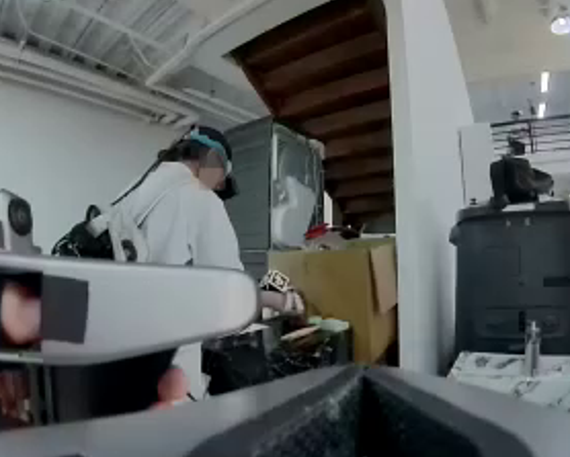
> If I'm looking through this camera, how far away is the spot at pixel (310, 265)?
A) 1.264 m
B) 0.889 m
A
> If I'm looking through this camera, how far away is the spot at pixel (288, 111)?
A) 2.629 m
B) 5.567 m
A
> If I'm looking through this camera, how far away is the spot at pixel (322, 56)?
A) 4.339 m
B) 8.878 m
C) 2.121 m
C
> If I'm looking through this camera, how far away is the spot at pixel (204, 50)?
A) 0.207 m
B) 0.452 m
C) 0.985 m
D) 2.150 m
D
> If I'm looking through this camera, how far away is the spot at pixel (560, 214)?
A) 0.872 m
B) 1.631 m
A
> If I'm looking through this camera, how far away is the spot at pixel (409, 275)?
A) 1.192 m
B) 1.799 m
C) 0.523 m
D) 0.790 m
A
